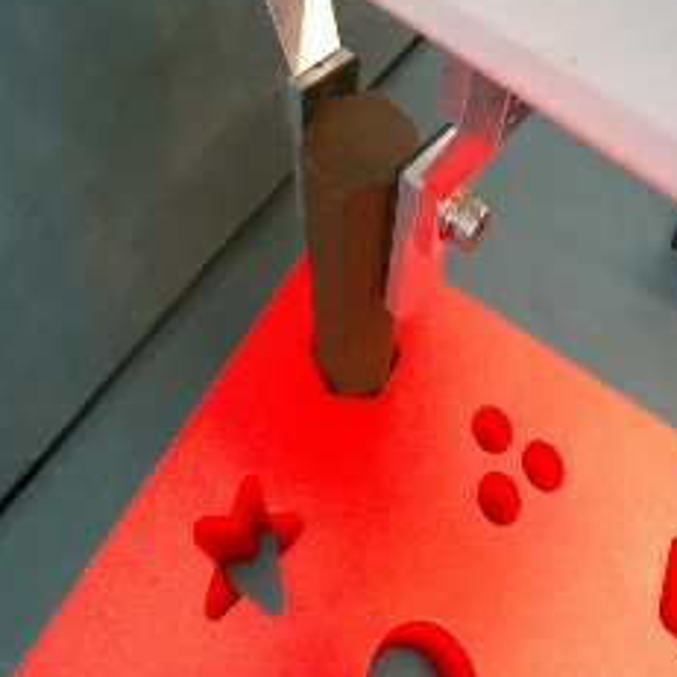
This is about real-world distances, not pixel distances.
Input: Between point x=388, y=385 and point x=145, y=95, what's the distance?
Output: around 17 centimeters
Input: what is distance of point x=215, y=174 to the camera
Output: around 26 centimeters
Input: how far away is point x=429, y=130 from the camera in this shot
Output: around 32 centimeters
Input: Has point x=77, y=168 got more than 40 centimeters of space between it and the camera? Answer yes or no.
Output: no
